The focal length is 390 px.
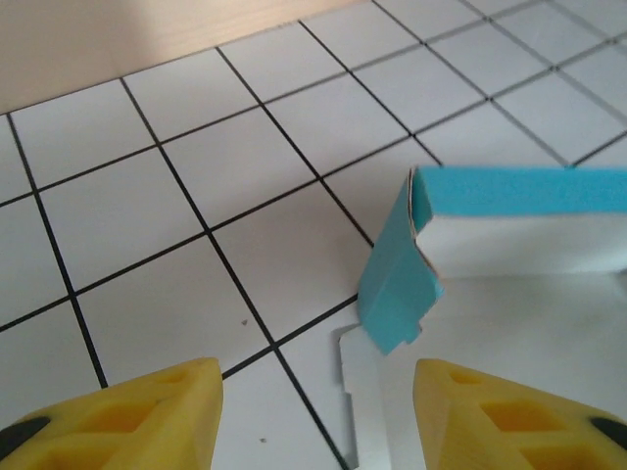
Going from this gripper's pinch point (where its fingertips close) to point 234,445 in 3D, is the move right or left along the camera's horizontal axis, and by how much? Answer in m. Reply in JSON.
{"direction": "left", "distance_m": 0.046}

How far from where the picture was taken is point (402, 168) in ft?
1.083

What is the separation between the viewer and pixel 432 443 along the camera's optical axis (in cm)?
8.0

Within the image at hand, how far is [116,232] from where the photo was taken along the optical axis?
28.6 cm

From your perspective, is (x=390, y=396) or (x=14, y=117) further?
(x=14, y=117)

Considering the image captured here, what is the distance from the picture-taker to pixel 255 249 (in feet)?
0.934

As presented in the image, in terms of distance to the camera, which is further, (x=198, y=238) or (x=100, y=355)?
(x=198, y=238)

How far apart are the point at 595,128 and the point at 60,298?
1.564ft

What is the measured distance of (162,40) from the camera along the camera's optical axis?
0.364 metres

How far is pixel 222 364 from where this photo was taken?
0.243 m

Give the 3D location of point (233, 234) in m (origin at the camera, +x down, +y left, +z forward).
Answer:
(-0.002, 0.058, 0.290)

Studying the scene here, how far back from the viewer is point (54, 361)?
23.8 cm

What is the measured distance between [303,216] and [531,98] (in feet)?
0.892

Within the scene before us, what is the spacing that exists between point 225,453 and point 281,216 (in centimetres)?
16.3

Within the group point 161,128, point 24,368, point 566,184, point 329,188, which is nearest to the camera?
point 566,184

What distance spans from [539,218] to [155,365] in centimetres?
22.6

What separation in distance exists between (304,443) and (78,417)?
0.185 metres

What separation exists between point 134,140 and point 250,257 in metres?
0.153

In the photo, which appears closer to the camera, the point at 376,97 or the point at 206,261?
the point at 206,261

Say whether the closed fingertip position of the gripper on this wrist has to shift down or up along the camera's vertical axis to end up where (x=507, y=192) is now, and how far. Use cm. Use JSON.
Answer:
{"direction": "up", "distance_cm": 5.3}

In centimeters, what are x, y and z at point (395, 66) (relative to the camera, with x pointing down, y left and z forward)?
(-17.7, -8.6, 39.8)

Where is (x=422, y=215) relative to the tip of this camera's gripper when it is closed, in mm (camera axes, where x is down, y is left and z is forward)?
(-43, -44, 64)

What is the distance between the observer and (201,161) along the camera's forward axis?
32.3 cm

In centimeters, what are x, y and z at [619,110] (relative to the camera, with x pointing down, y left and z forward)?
(-12.7, -30.7, 38.2)

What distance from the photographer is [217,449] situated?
0.219m

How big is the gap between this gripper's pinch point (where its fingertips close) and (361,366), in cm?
16.2

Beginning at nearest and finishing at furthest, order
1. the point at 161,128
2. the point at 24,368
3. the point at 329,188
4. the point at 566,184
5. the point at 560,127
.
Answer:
the point at 566,184
the point at 24,368
the point at 329,188
the point at 161,128
the point at 560,127
